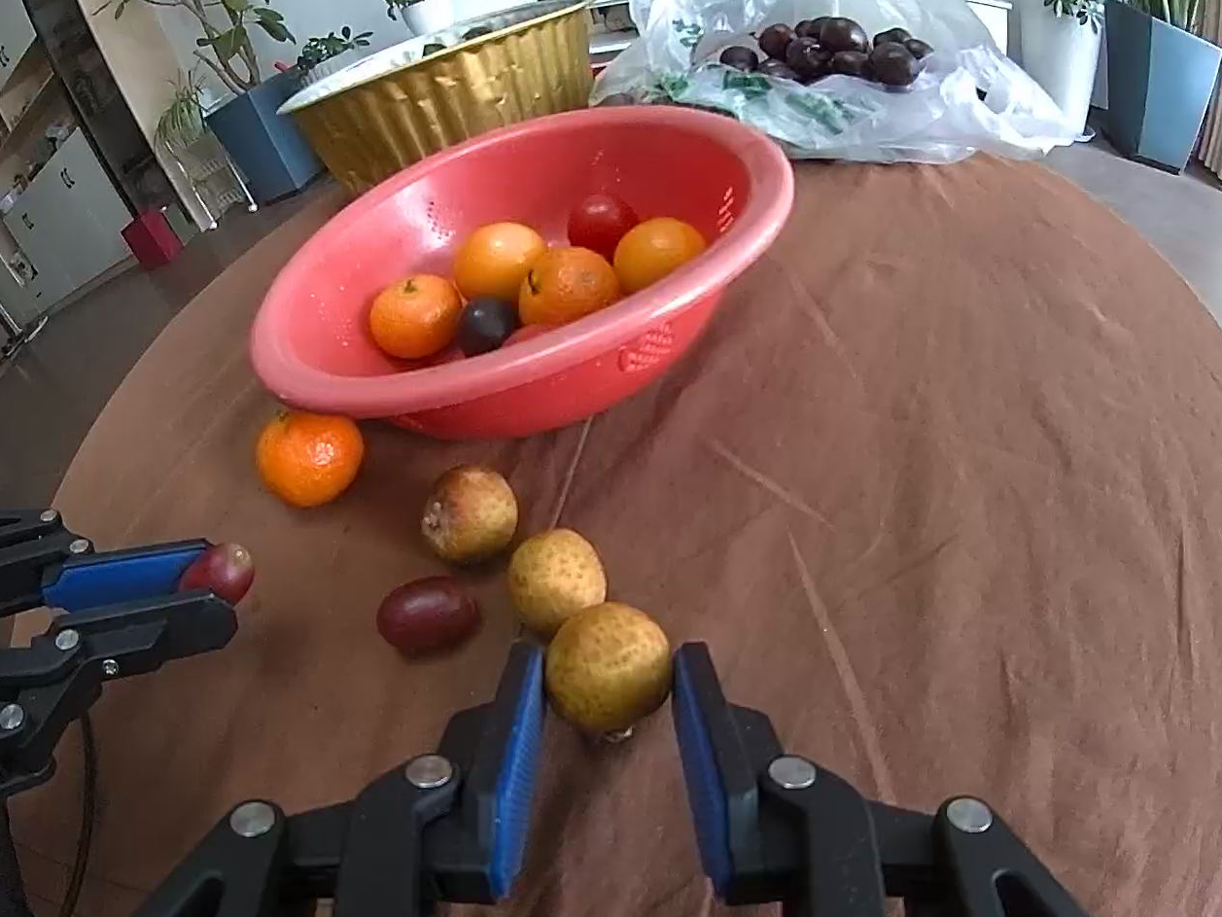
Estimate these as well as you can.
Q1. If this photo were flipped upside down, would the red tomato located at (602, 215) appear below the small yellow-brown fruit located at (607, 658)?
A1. Yes.

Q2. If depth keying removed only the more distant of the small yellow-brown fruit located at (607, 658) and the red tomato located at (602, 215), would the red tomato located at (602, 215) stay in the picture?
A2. No.

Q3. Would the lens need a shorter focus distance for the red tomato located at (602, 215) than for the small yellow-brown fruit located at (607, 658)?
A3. No.

